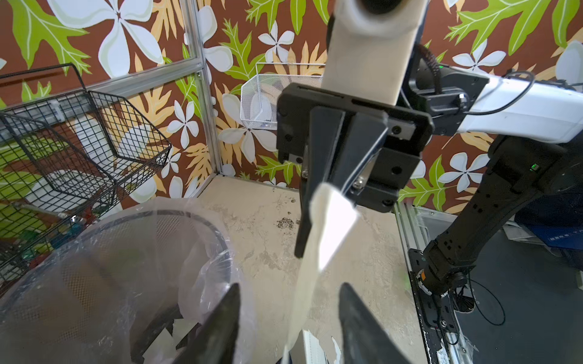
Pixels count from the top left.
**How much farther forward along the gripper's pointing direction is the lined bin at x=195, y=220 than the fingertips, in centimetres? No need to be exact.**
19cm

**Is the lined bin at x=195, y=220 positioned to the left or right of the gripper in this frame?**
left

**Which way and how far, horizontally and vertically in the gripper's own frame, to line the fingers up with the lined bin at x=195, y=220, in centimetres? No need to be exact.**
left: 14cm / down: 11cm

